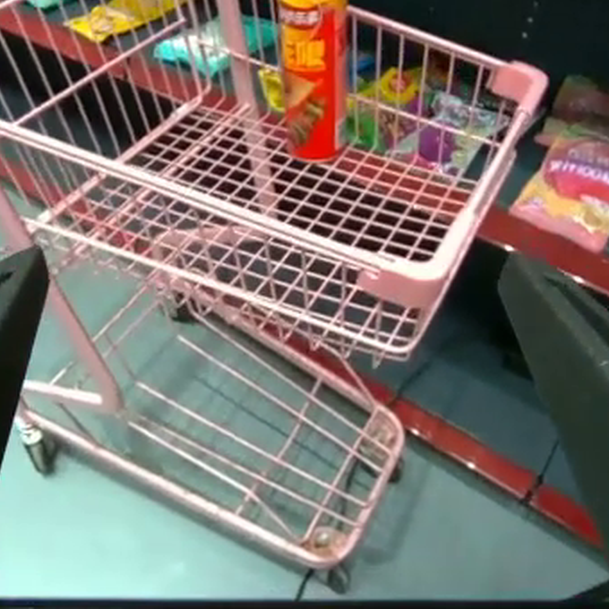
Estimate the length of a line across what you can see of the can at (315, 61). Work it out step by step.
True size ~ 6.5 cm
Opposite edges: (280, 63), (346, 61)
Apparent size = sqrt((346 - 280)**2 + (63 - 61)**2) = 66 px
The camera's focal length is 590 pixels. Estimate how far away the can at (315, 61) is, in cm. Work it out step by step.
Depth = focal length * true size / apparent size = 590 * 6.5 / 66 = 58.1 cm
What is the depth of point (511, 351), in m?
1.04
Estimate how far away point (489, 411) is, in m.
1.00
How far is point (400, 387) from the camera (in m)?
1.03
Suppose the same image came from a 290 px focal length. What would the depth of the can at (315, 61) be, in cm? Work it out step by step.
Depth = focal length * true size / apparent size = 290 * 6.5 / 66 = 28.6 cm
